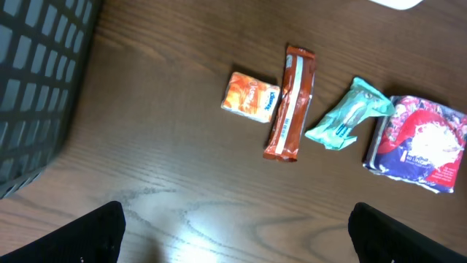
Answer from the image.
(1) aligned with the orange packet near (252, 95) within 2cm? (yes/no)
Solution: No.
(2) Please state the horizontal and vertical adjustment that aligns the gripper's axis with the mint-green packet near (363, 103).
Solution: Right: 18.7cm / down: 4.2cm.
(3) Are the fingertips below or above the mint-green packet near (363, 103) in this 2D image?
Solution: Below.
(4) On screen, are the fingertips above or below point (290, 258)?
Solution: Above.
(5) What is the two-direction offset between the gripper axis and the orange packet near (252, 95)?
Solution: Right: 2.3cm / down: 2.9cm.
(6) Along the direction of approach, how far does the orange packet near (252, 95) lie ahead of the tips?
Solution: ~25.3cm.
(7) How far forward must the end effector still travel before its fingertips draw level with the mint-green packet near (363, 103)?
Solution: ~25.7cm.
